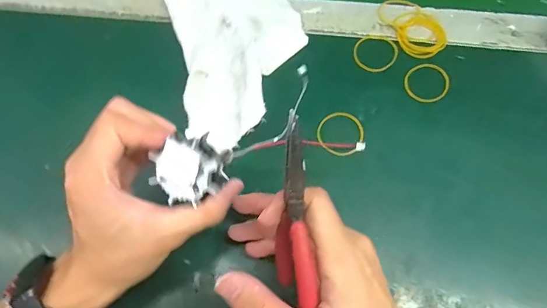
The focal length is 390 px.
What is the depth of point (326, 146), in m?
0.333
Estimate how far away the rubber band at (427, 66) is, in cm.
35.1
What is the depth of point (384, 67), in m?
0.361
